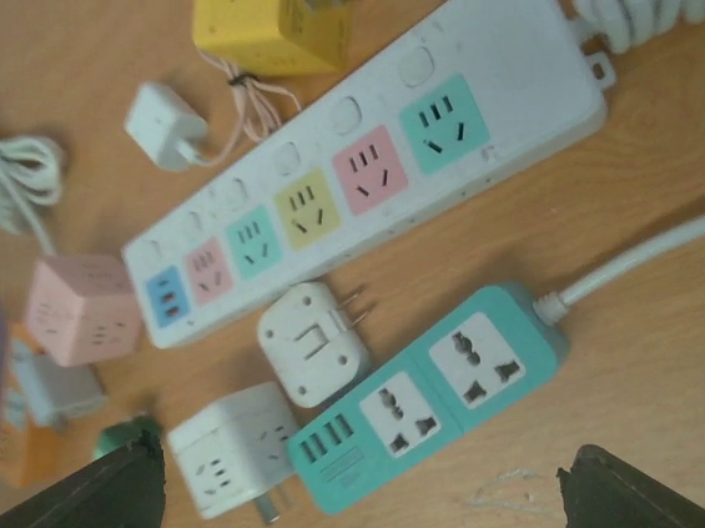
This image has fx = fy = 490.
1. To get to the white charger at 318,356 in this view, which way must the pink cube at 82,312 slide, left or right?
right
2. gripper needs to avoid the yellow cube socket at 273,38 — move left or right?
right
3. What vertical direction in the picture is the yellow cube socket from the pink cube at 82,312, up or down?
up
